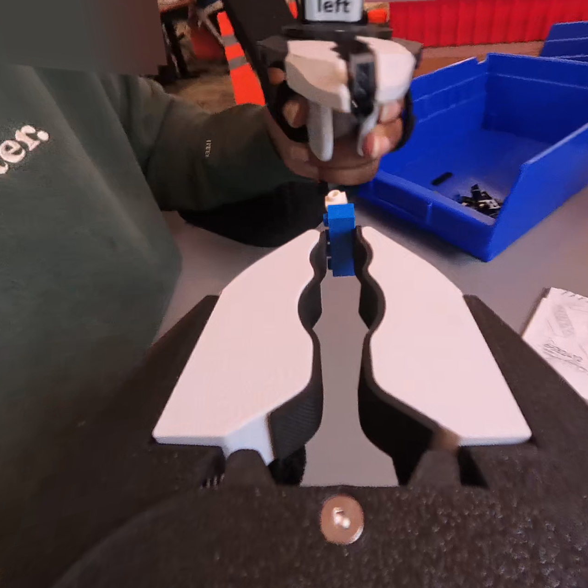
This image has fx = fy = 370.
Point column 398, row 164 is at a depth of 0.45 metres.
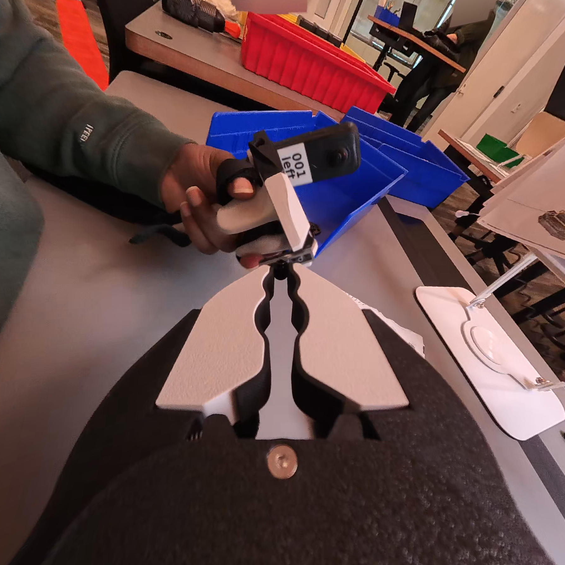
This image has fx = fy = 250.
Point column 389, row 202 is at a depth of 0.61 metres.
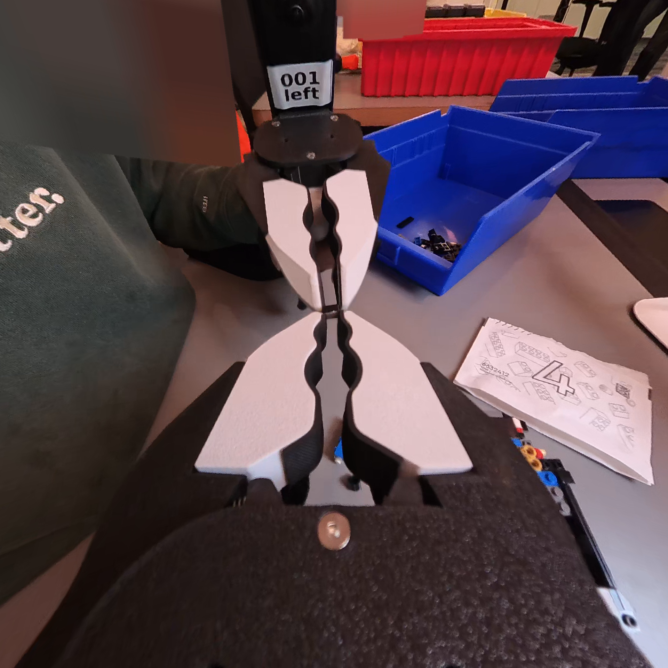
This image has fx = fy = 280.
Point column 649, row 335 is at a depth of 0.28 metres.
